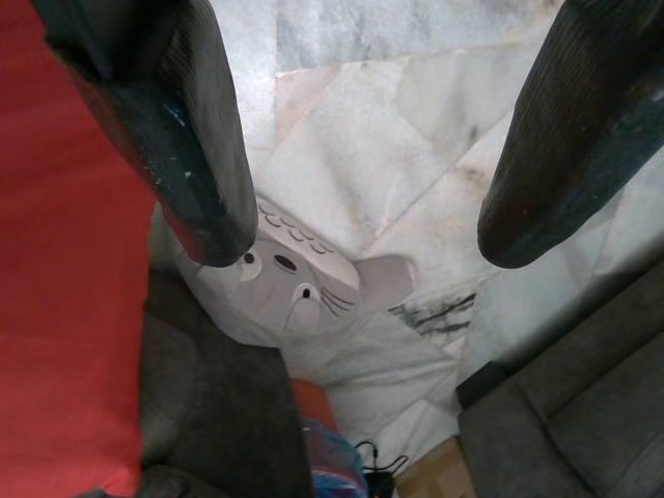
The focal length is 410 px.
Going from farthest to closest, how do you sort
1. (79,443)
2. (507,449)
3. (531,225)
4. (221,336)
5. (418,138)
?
(507,449)
(418,138)
(221,336)
(79,443)
(531,225)

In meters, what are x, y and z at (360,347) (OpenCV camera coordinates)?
(0.059, 0.217, 0.953)

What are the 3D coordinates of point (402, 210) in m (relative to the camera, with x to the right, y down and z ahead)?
(0.131, -0.086, 0.806)

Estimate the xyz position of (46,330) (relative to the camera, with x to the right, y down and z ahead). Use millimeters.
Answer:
(-232, 61, 325)

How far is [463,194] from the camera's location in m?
0.811

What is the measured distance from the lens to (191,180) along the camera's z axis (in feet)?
0.204

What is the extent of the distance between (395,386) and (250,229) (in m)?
1.018

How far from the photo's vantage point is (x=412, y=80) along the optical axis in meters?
0.691

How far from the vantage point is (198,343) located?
0.590m

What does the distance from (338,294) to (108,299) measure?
1.431 feet

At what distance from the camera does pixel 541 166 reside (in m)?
0.073

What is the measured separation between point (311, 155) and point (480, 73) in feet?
1.068

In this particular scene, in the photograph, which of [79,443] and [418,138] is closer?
[79,443]

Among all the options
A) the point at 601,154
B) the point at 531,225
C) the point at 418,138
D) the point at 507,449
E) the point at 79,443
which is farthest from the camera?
the point at 507,449

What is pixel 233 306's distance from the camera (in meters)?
0.639

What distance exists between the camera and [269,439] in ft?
1.850

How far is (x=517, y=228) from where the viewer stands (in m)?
0.085

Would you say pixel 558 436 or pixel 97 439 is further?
pixel 558 436

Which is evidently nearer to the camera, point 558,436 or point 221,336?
point 221,336

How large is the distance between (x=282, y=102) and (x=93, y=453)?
550 millimetres

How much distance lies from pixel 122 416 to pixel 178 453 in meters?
0.108

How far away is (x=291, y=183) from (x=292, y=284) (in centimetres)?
19.0

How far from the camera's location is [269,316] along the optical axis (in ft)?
2.173
